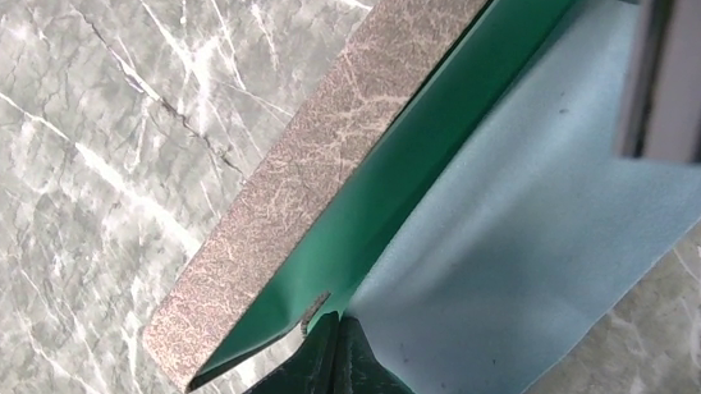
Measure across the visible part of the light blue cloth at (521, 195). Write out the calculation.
Real span ≈ 6.6 cm
Endpoints: (466, 143), (623, 293)
Span in pixels = √((623 - 466)² + (293 - 143)²) = 217 px
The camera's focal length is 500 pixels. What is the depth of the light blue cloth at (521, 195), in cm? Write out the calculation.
Distance from the camera = focal length × real span / span in pixels = 500 × 6.6 / 217 = 15.2 cm
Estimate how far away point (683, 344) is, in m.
0.150
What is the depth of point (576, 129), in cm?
14.3
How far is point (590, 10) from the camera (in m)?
0.134
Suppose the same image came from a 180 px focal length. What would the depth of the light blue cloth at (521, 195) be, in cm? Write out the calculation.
Distance from the camera = focal length × real span / span in pixels = 180 × 6.6 / 217 = 5.5 cm
